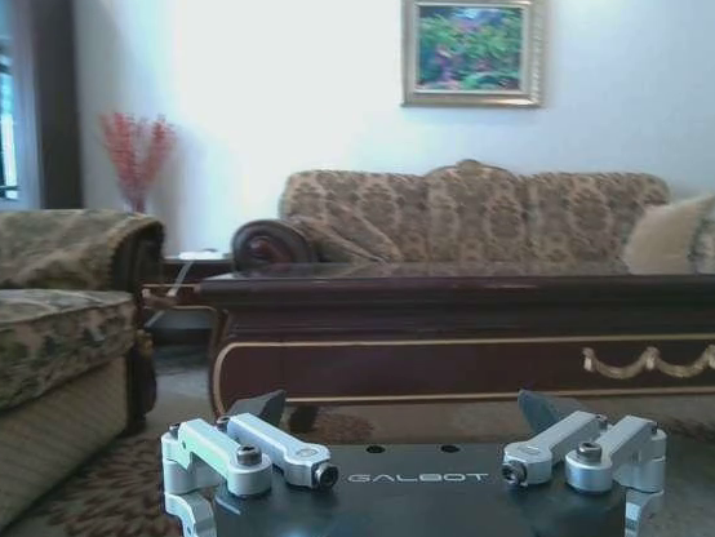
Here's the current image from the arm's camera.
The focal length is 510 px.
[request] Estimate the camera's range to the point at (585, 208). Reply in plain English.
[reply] 8.4 ft.
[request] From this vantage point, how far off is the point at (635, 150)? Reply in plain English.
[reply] About 9.5 ft from the camera.
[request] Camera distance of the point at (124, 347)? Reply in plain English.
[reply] Looks like 4.3 ft.
